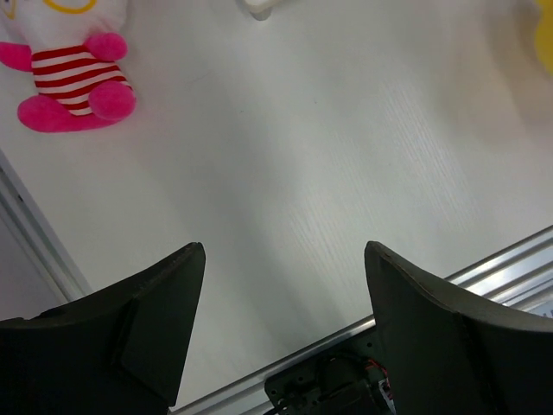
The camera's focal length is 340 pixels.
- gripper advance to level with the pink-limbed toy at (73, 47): 0.230 meters
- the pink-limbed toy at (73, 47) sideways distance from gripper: left by 0.196 meters
